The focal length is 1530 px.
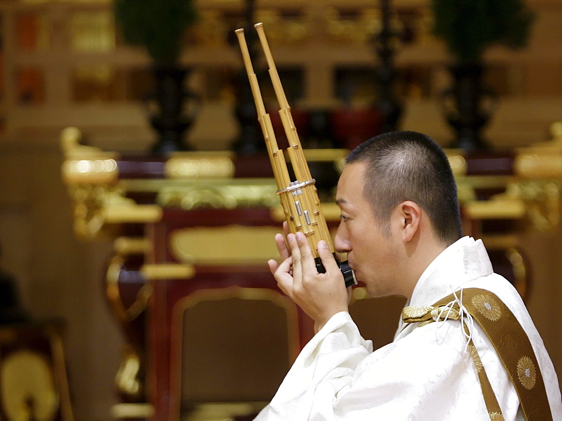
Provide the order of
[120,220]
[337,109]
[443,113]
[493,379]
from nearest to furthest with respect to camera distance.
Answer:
[493,379] < [120,220] < [337,109] < [443,113]

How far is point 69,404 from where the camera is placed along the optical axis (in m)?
6.26

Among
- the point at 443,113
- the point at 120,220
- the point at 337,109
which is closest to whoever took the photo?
the point at 120,220

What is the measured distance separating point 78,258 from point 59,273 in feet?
0.38

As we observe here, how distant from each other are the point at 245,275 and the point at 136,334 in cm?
102

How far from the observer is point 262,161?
202 inches

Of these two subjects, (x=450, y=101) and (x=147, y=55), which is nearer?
(x=147, y=55)

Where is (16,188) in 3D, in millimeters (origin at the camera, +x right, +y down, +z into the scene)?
(-1278, -108, 7396)

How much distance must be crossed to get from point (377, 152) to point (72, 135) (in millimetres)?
2637

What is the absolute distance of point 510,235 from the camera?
206 inches

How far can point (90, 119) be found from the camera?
753cm

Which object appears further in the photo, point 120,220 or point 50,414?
point 50,414

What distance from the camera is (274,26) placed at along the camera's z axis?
25.0 ft

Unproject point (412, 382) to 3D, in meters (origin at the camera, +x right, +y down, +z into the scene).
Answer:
(0.19, 0.25, 2.22)

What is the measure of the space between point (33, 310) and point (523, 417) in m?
5.20

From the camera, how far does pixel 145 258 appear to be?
5.56 m

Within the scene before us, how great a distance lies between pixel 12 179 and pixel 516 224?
2.94m

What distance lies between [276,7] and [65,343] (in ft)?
6.46

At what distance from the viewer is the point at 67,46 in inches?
297

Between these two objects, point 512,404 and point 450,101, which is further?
point 450,101

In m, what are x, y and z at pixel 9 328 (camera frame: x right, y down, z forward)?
(-1.03, 0.45, 5.78)

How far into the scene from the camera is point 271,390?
731 centimetres

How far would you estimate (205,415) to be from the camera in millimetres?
5811
